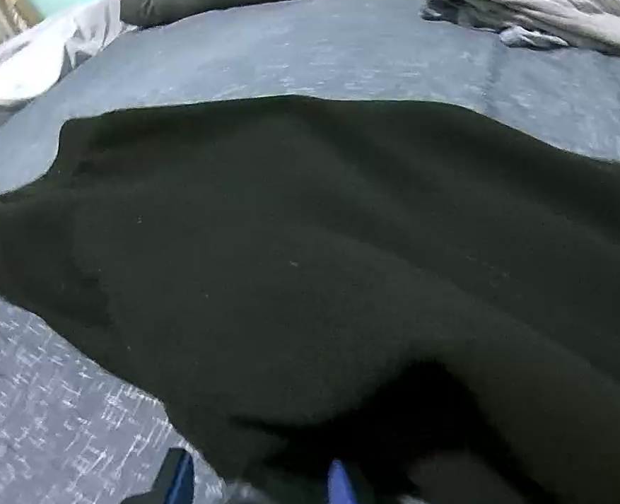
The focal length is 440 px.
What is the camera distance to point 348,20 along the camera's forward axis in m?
0.527

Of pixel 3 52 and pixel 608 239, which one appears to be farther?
pixel 3 52

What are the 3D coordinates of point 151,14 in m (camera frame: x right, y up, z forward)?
(-0.355, 0.607, 0.910)

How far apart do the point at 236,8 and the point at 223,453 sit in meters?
0.896

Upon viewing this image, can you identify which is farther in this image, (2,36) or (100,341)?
(2,36)

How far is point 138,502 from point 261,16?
76.0 centimetres

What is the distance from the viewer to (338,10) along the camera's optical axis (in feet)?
1.913

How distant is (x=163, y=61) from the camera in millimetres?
642

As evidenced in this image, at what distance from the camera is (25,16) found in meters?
1.399

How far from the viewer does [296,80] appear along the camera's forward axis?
391 millimetres

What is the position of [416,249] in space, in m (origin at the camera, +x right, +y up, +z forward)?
(0.043, 0.002, 0.175)

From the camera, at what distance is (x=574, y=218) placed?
16.4 centimetres

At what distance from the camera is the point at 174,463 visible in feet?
0.314

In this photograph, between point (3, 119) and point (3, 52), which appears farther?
point (3, 52)

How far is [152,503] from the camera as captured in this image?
79 mm

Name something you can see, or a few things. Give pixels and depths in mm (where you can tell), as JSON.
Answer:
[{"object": "blue patterned bed", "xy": [14, 430], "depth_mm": 182}, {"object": "black fleece garment", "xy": [403, 288]}]

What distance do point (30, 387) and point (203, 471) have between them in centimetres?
13.2

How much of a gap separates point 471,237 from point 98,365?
0.189 meters
